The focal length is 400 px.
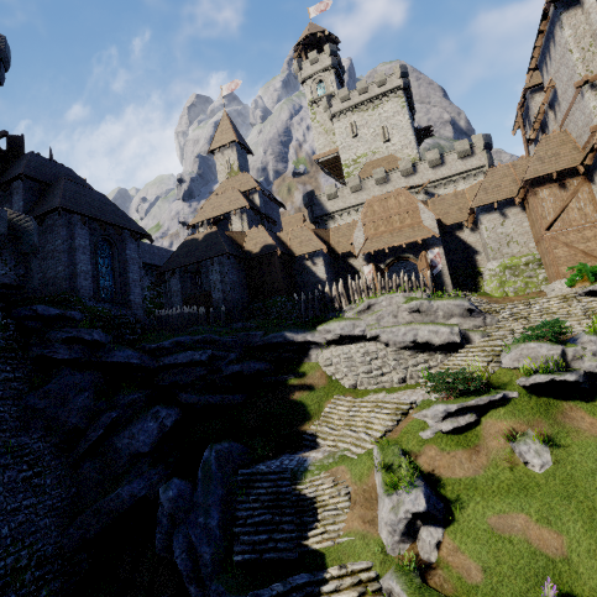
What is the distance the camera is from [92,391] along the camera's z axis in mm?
18927

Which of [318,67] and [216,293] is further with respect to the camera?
[318,67]

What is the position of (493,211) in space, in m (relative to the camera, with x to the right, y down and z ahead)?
(13.92, -6.30, 29.64)

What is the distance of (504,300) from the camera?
27.4 meters

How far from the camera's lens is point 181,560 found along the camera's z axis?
14550 millimetres

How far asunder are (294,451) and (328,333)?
7453mm

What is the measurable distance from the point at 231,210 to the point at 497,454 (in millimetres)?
29519

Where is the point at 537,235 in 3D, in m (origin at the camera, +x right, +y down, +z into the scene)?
(15.68, -4.25, 27.61)

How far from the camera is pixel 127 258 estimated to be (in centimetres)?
2430

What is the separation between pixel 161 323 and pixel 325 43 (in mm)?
59166

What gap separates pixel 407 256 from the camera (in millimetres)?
31518

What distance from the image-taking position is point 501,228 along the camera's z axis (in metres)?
29.4

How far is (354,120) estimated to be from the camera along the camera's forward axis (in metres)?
55.1

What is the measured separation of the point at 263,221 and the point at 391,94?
2872 cm

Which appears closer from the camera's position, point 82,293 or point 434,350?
point 82,293

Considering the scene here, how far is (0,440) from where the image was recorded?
15.5m

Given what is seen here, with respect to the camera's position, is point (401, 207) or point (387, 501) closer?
point (387, 501)

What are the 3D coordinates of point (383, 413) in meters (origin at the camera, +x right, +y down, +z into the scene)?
(3.83, 5.23, 18.76)

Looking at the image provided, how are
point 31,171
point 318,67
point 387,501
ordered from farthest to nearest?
point 318,67 → point 31,171 → point 387,501

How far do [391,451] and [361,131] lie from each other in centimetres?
4875

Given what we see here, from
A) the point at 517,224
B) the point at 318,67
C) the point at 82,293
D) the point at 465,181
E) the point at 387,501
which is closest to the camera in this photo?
the point at 387,501

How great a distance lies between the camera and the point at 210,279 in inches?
1203

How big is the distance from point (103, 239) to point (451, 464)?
71.2 ft
